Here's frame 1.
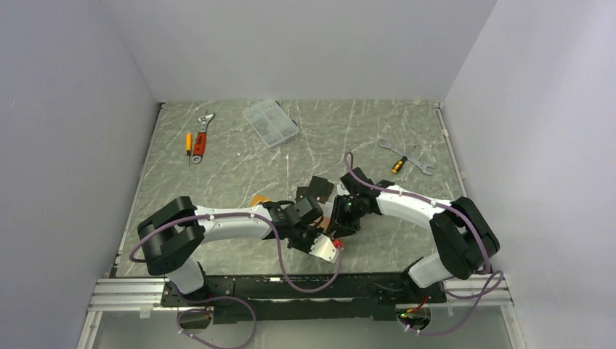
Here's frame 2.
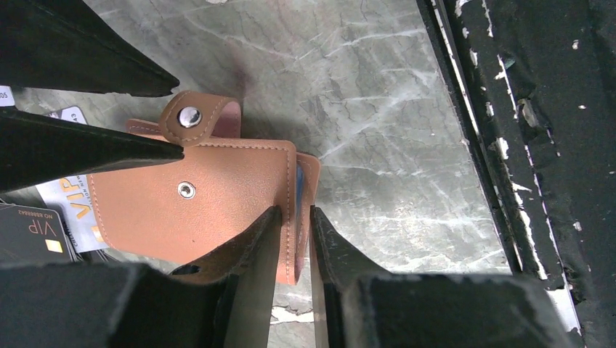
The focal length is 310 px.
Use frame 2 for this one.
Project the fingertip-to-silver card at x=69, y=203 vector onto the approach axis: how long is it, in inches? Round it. 1
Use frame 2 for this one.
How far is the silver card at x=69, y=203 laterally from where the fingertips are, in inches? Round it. left by 6
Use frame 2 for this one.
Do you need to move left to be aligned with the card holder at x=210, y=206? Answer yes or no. Yes
